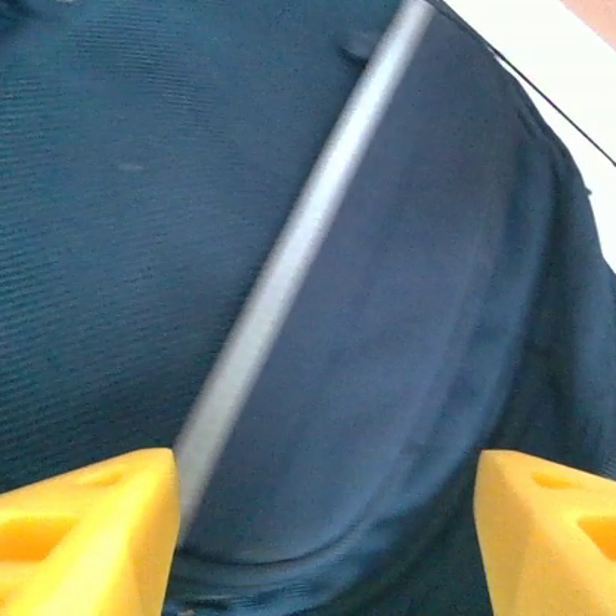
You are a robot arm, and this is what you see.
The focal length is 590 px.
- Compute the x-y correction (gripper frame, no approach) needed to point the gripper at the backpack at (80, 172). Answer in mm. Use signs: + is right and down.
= (-68, -24)
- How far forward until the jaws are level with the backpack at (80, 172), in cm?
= 8.7
